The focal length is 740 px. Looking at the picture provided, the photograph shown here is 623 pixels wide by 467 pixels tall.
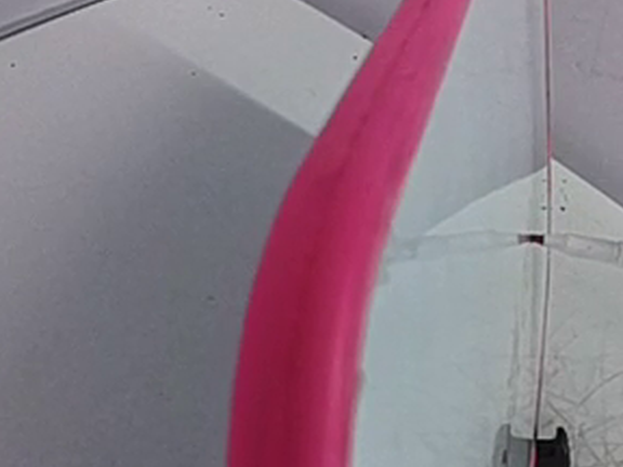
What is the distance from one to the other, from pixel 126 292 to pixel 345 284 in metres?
0.360

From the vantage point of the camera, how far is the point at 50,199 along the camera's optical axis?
422mm

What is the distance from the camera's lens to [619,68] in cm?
63.6

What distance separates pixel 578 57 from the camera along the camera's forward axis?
25.65 inches

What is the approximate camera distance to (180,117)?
1.706 ft

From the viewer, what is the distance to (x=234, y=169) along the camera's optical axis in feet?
1.633

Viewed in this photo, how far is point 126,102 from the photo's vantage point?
51.4 centimetres

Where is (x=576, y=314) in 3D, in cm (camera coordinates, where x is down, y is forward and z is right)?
(5.7, 51.1, 19.3)

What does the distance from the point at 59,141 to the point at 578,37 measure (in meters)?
0.465

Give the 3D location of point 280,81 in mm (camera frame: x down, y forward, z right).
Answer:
(-125, 598, -27)

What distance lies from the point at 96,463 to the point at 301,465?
0.987ft

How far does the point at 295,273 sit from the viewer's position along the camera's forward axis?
1.91 inches

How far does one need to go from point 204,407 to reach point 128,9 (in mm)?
390

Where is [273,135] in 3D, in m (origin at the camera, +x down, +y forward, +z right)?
(-0.072, 0.540, -0.028)

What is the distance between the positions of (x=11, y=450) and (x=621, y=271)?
1.579ft

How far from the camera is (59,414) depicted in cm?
32.8

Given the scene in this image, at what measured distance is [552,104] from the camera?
2.249 feet

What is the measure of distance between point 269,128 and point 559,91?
0.304 meters
